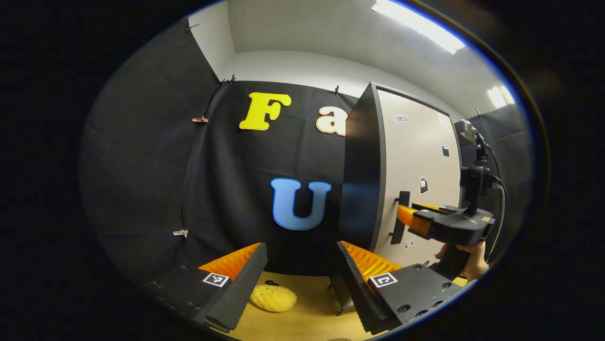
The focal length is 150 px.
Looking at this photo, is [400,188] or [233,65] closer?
[400,188]

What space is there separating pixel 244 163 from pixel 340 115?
689 millimetres

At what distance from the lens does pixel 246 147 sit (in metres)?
0.77

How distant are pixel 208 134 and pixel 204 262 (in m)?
0.84

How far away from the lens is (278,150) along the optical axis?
0.80m

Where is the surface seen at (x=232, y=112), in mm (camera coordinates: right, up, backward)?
(-417, 406, -784)

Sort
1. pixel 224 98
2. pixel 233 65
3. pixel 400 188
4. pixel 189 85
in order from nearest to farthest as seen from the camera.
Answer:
1. pixel 400 188
2. pixel 189 85
3. pixel 224 98
4. pixel 233 65

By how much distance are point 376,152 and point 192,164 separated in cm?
82.4

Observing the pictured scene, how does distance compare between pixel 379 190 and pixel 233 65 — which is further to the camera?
pixel 233 65

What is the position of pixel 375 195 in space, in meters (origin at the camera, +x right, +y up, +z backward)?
(0.184, -0.066, -0.343)

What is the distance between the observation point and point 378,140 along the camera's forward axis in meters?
0.35

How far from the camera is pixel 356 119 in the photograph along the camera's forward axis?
551 millimetres

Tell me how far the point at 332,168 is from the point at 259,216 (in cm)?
48.4

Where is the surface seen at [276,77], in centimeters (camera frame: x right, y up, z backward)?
(-19.6, 82.2, -94.3)

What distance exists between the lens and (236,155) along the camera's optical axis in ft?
2.47

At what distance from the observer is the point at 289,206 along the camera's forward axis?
0.76 m

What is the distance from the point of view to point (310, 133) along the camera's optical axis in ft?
2.82

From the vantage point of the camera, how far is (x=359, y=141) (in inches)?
19.72

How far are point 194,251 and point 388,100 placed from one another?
118.6cm

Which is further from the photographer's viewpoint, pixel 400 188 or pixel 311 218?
pixel 311 218

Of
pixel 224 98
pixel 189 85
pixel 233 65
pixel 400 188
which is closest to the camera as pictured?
pixel 400 188

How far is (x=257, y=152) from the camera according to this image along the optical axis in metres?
0.77

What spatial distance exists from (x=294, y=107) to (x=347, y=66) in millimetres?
1013
